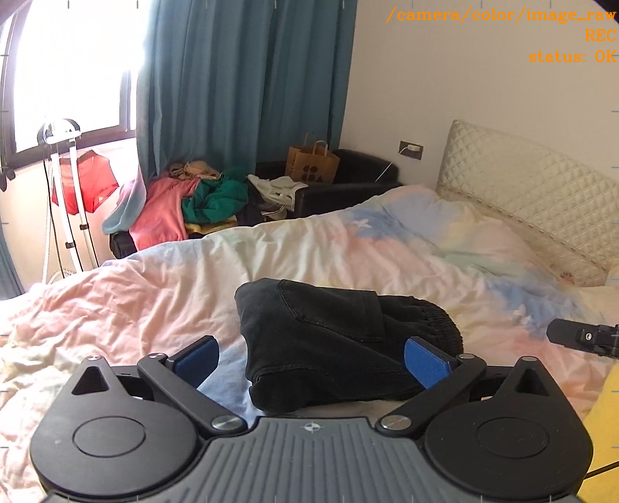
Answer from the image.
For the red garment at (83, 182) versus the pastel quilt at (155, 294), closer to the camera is the pastel quilt.
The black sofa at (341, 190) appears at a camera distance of 53 inches.
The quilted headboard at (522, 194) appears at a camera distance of 39 inches.
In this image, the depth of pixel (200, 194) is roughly 51 inches.
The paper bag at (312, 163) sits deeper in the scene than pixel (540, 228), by 31 inches.
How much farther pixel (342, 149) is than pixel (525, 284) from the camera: 51 inches.
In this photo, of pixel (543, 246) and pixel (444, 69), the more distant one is pixel (444, 69).
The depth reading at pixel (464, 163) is 47 inches.
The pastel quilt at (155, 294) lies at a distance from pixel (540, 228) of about 54 inches.
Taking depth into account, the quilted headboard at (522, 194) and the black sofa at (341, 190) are 34 inches apart.
